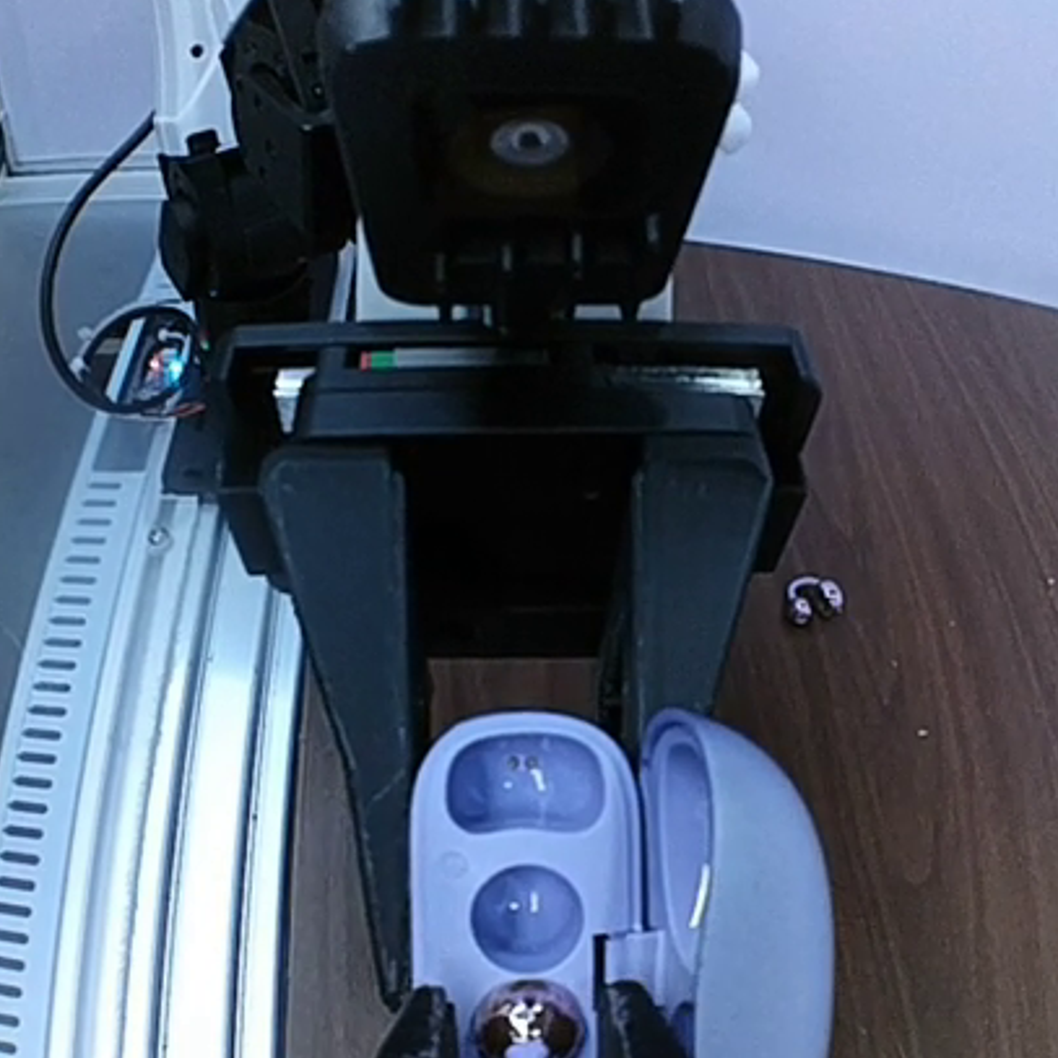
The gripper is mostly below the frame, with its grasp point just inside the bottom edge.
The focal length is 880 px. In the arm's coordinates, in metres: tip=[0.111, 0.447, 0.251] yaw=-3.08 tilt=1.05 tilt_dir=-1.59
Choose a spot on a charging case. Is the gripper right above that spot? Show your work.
Charging case: at (567, 872)
Where the gripper would land: (528, 1026)
Offset right in the picture ≈ 0.003 m
Offset up in the picture ≈ 0.017 m
Picture right, in the arm's axes = (cos(yaw), sin(yaw)) = (cos(-3.08), sin(-3.08)) = (-0.998, -0.062)
Picture up, in the arm's axes = (-sin(yaw), cos(yaw)) = (0.062, -0.998)
Move = offset right · picture right + offset up · picture up = 0.003 · (-0.998, -0.062) + 0.017 · (0.062, -0.998) = (-0.002, -0.017) m
Goal = tip + move = (0.111, 0.447) + (-0.002, -0.017) = (0.109, 0.430) m
Length of the move = √((-0.002)² + (-0.017)²) = 0.017 m
Lined up (within 0.02 m)? 0.017 < 0.02, so yes
